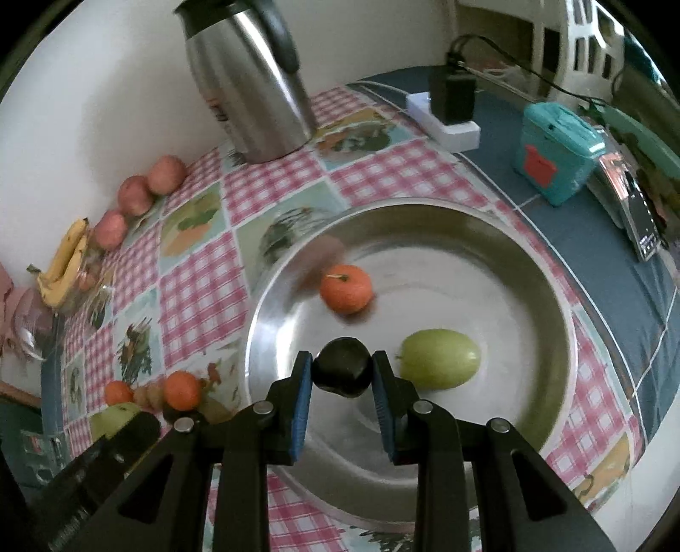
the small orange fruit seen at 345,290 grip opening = 37 millimeters.
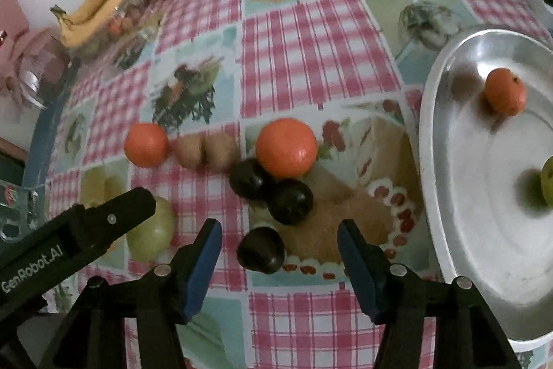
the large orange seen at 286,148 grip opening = 35 millimeters.
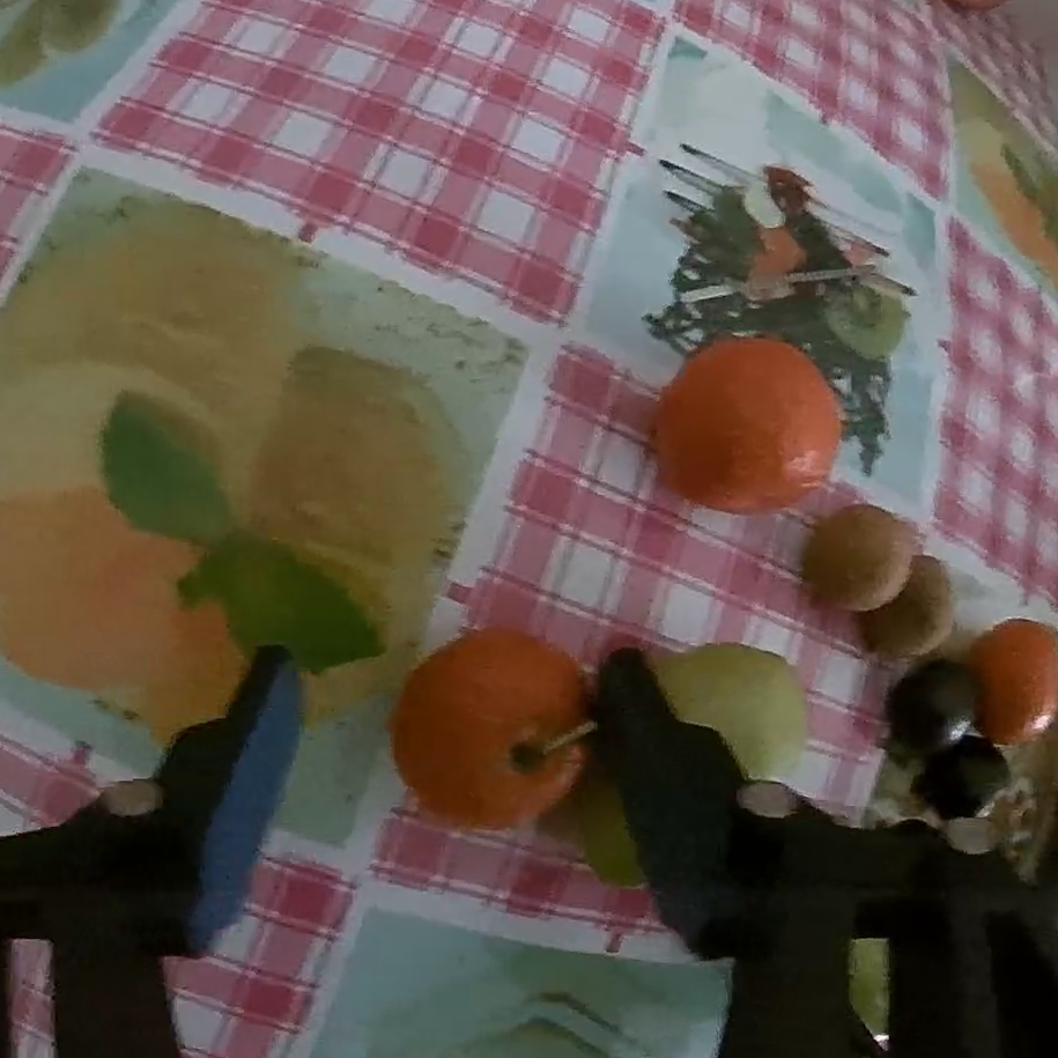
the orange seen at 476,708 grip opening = 29 millimeters.
